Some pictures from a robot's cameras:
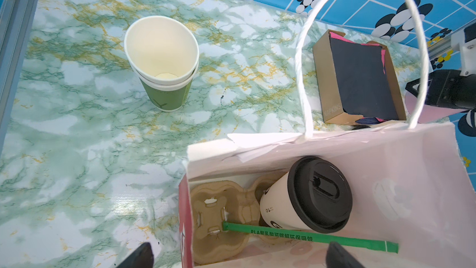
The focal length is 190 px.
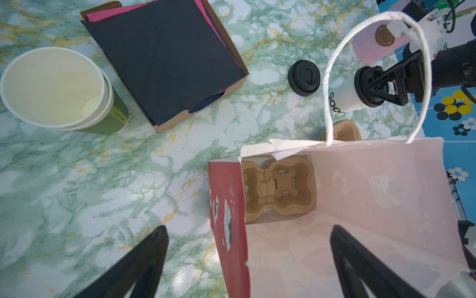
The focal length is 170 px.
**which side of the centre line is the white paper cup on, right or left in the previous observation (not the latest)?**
left

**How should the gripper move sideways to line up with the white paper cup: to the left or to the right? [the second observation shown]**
left

